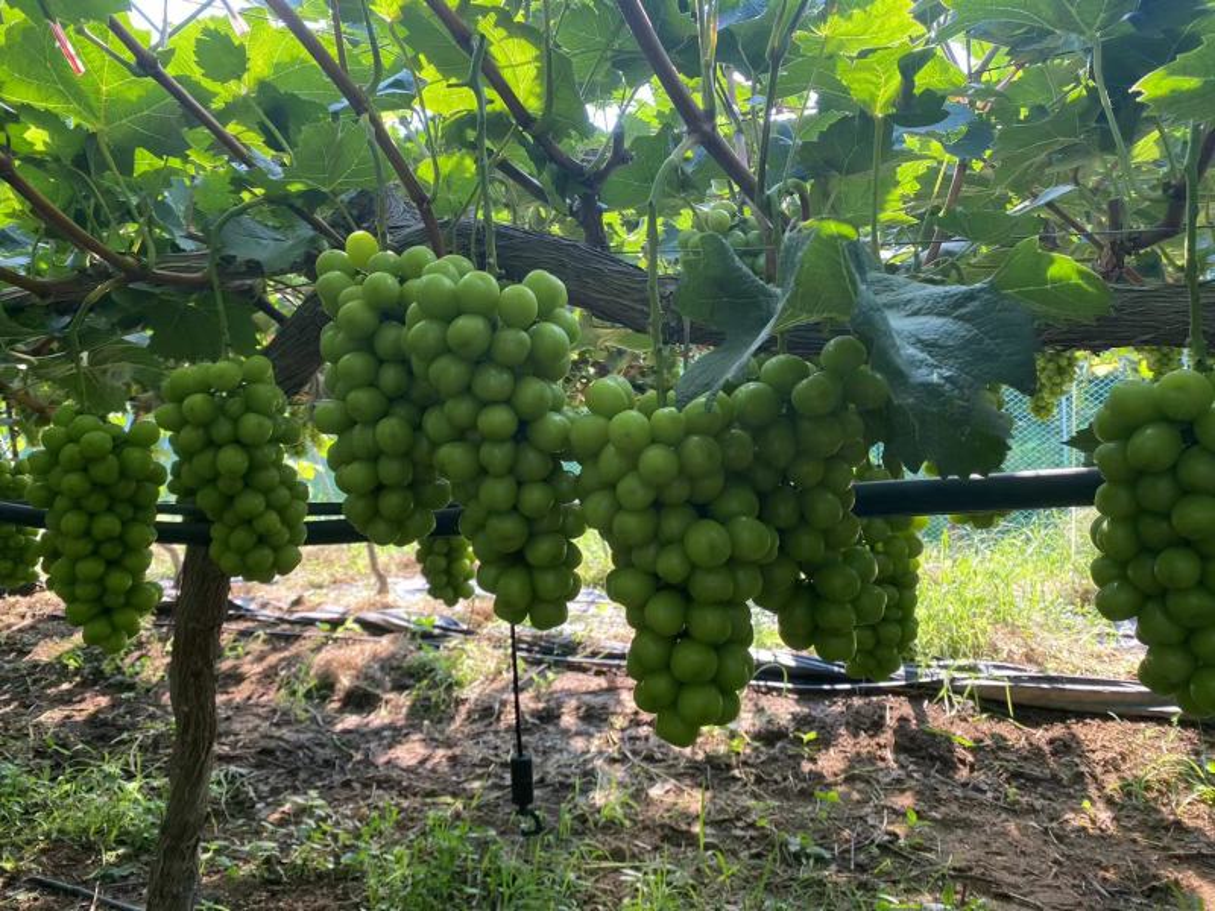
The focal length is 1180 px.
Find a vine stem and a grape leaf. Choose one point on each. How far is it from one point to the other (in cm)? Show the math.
Vine stem: at (652, 261), depth ≈ 63.3 cm
Grape leaf: at (945, 368), depth ≈ 56.2 cm
Offset in the image plane ≈ 15.0 cm
Depth offset = 63.3 - 56.2 = 7.1 cm
Distance = sqrt(offset in the image plane^2 + depth offset^2) = sqrt(15.0^2 + 7.1^2) = 16.6 cm
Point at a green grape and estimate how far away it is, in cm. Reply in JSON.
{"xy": [500, 430], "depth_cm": 64.6}
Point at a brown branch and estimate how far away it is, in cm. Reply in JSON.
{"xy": [205, 119], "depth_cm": 93.5}
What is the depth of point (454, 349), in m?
0.653
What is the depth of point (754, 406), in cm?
61.9
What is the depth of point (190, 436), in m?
0.885
